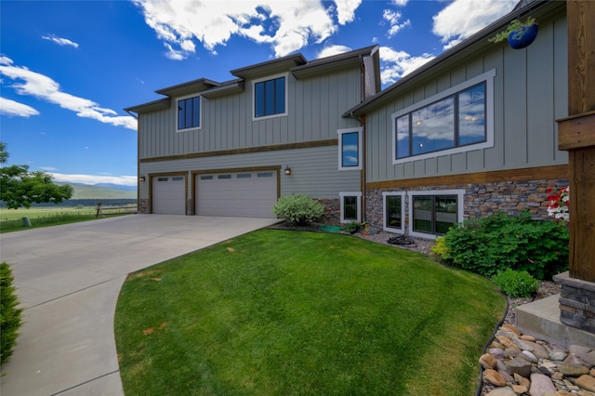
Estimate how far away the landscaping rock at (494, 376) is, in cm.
192.3
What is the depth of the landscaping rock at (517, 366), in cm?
198.6
